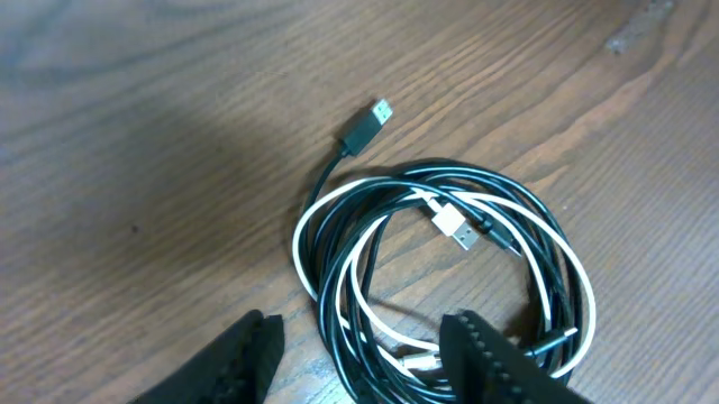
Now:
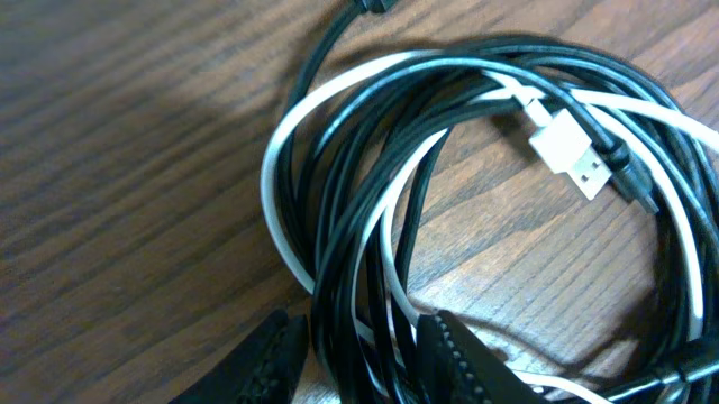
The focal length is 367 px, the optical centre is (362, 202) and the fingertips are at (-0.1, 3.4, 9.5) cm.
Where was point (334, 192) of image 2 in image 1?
[328, 251]
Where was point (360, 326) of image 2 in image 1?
[343, 320]
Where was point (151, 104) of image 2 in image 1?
[238, 209]
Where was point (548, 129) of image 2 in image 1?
[440, 213]
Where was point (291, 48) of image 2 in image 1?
[307, 176]
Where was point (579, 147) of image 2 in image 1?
[458, 222]
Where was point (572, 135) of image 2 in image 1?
[453, 215]
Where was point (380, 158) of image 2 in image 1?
[350, 232]
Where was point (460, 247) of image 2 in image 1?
[402, 280]
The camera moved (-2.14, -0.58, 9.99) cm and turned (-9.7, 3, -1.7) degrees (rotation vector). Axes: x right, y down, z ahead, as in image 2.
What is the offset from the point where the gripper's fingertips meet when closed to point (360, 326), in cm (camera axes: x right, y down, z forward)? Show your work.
In image 1: (343, 320)
Lens distortion: small
Corrected for the turn = (343, 320) rotated by (9.7, -3, 1.7) degrees = (322, 254)
Parallax in y = 254 − 326 = -72 px
Pixels from centre = 254 − 202 = 52 px
Depth = (focal length × move down − pixels from centre × move ahead) ÷ parallax = (367 × (-0.58) − 52 × 9.99) ÷ (-72) = (-212.86 − 519.48) ÷ (-72) = -732.34 ÷ (-72) = 10.2 cm
Right of the camera = (x − centre x) × depth ÷ focal length = (360 − 362) × 10.2 ÷ 367 = -0.1 cm
Down from the camera = (y − centre y) × depth ÷ focal length = (326 − 202) × 10.2 ÷ 367 = 3.4 cm
From the fingertips = (right, down, depth) − fingertips = (-0.1, 3.4, 10.2) − (-0.1, 3.4, 9.5) = (0.0, 0.0, 0.7) cm
Between the fingers? maybe
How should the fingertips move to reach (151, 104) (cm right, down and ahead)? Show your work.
In image 1: (238, 209)
Lens distortion: small
Corrected for the turn = (238, 209) rotated by (9.7, -3, 1.7) degrees = (215, 142)
Parallax in x = 215 − 151 = 64 px
Pixels from centre = 215 − 362 = -147 px
Depth = (focal length × move right − pixels from centre × move ahead) ÷ parallax = (367 × (-2.14) − (-147) × 9.99) ÷ 64 = (-785.38 − (-1468.53)) ÷ 64 = 683.15 ÷ 64 = 10.7 cm
Right of the camera = (x − centre x) × depth ÷ focal length = (151 − 362) × 10.7 ÷ 367 = -6.2 cm
Down from the camera = (y − centre y) × depth ÷ focal length = (104 − 202) × 10.7 ÷ 367 = -2.9 cm
From the fingertips = (right, down, depth) − fingertips = (-6.2, -2.9, 10.7) − (-0.1, 3.4, 9.5) = (-6.1, -6.3, 1.2) cm
Between the fingers? no
